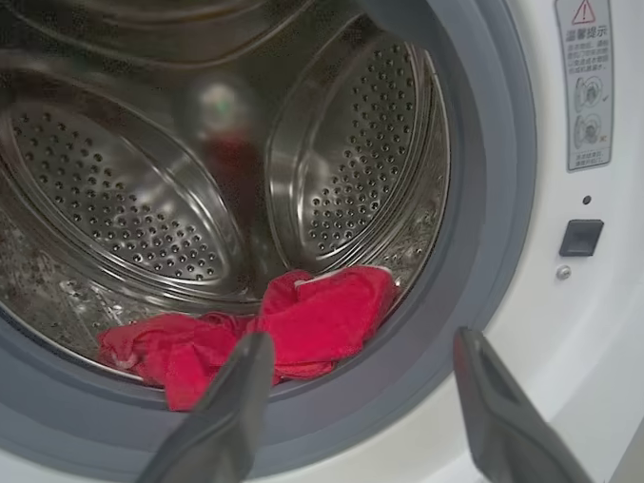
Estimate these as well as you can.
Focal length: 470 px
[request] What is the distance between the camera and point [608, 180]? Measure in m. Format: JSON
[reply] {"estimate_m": 0.248}
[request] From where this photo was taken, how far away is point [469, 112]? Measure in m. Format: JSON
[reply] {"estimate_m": 0.231}
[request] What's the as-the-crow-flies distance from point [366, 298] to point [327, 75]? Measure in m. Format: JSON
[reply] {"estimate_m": 0.291}
